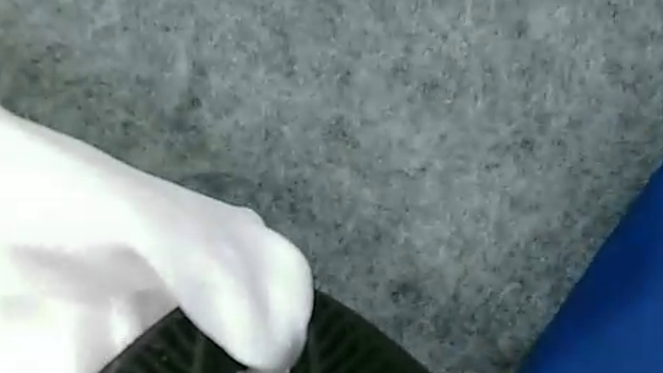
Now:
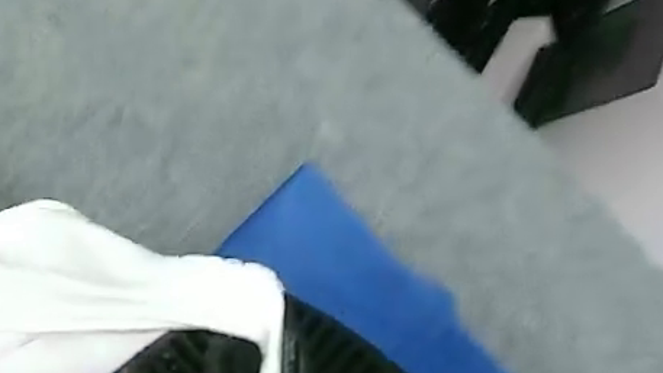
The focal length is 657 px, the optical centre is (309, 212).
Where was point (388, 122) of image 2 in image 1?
out of view
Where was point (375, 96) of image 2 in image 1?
out of view
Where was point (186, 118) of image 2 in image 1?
out of view
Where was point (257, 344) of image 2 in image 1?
moved
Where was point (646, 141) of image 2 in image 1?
out of view
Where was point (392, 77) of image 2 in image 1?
out of view
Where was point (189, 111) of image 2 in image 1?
out of view
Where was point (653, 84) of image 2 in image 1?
out of view
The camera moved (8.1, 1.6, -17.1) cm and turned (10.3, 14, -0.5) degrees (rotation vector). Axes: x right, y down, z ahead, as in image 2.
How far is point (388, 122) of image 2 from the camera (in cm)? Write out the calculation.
Match in image 1: out of view, so can't triangulate
Estimated depth ~ 39.0 cm
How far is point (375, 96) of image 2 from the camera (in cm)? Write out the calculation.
Match in image 1: out of view, so can't triangulate
Estimated depth ~ 38.9 cm
